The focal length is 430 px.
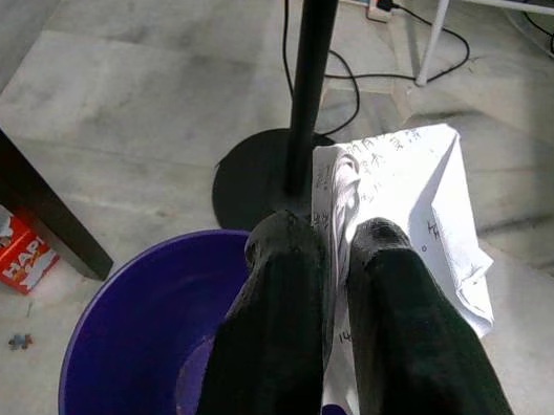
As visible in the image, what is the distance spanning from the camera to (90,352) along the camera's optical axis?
40.0 centimetres

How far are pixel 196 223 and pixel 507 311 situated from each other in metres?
0.583

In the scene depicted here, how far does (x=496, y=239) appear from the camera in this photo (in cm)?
79.9

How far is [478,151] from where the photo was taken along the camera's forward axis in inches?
34.39

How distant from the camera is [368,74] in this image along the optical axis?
93.4cm

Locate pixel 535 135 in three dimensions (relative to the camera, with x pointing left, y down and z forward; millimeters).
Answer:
(-570, -158, 903)

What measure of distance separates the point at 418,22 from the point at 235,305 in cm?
111.5

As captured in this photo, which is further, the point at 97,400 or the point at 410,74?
the point at 410,74

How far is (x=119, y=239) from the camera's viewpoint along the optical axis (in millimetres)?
750

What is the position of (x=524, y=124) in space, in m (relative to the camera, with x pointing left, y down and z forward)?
(-0.550, -0.185, 0.914)

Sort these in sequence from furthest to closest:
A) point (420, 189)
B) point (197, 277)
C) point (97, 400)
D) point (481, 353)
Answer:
point (197, 277)
point (97, 400)
point (420, 189)
point (481, 353)

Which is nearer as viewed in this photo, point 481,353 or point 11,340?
point 481,353

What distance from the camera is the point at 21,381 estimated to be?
25.35 inches

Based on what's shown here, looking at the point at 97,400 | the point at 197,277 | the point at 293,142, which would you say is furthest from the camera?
the point at 293,142

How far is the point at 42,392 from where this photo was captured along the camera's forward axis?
0.640 metres

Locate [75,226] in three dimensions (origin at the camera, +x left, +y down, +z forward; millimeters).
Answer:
(274, 27, 583)

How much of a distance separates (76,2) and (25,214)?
0.669 m

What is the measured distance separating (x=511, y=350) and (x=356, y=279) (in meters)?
0.774

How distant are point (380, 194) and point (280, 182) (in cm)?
68.5

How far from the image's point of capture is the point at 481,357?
0.060 meters

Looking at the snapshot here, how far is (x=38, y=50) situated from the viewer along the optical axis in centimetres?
90.0

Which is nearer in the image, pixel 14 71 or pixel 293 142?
pixel 293 142

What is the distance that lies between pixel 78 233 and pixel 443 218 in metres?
0.576
